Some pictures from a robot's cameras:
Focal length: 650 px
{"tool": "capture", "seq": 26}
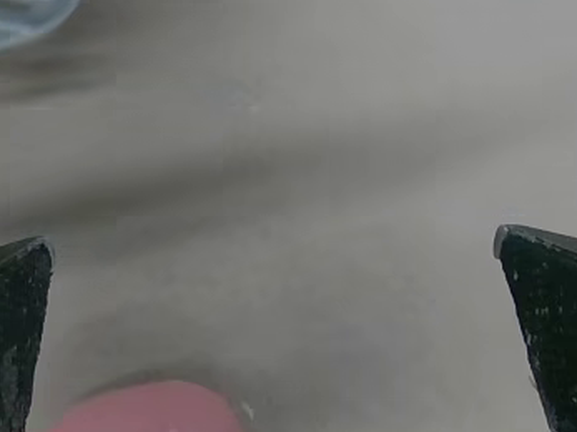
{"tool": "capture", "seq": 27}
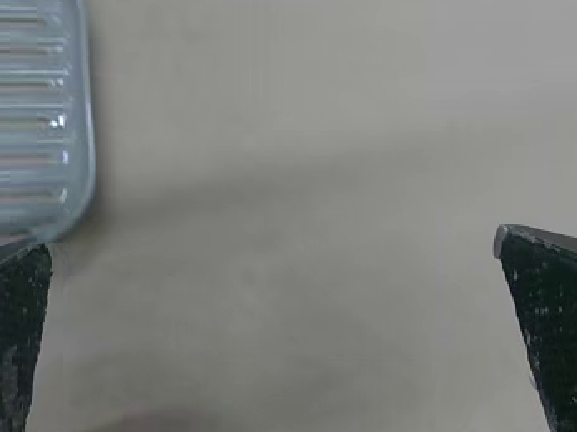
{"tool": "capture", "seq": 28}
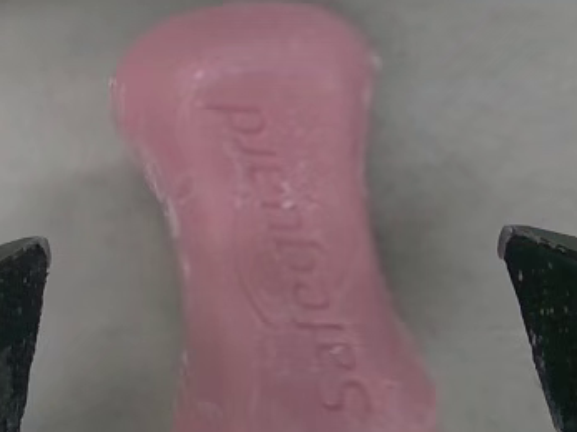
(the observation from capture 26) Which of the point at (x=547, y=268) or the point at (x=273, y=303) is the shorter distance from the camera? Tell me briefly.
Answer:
It's the point at (x=547, y=268).
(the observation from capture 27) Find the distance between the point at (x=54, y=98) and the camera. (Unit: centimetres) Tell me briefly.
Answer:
Maybe 17.5 centimeters.
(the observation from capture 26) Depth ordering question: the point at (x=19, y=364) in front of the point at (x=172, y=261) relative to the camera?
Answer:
yes
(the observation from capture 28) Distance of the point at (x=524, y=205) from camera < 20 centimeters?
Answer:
yes
